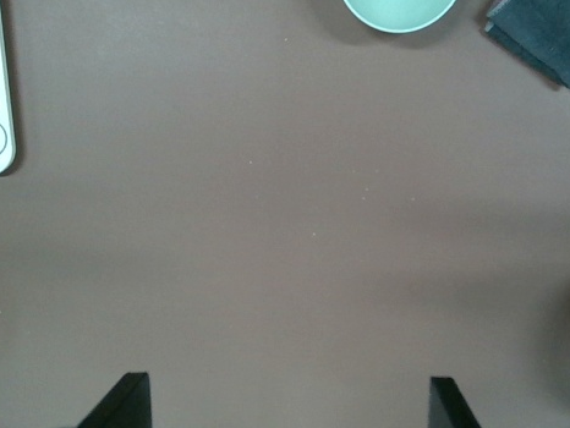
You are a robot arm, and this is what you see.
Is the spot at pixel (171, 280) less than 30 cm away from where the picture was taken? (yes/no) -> No.
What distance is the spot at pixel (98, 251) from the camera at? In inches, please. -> Its depth is about 22.3 in.
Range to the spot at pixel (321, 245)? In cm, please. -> Depth: 53.6 cm.
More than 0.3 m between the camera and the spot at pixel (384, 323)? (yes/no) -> Yes.
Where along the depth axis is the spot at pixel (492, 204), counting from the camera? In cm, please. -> 50.5 cm, roughly.
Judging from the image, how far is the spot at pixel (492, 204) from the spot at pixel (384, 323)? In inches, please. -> ~7.2 in
